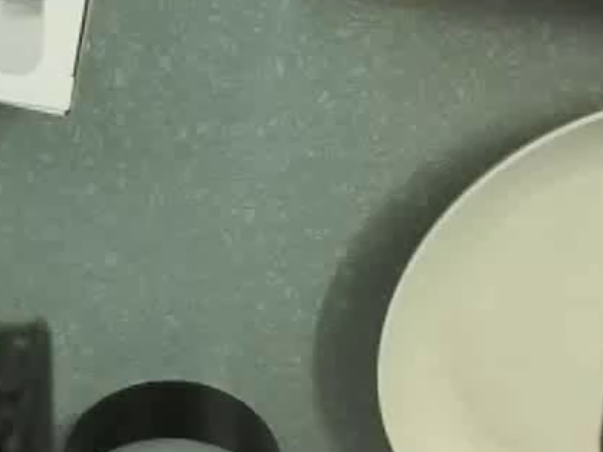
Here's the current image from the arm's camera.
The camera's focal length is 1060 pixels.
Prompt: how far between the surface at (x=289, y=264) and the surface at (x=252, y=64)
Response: around 10.1 cm

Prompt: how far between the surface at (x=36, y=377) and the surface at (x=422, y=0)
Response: around 36.0 cm

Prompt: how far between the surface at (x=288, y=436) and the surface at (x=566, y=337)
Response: around 14.5 cm

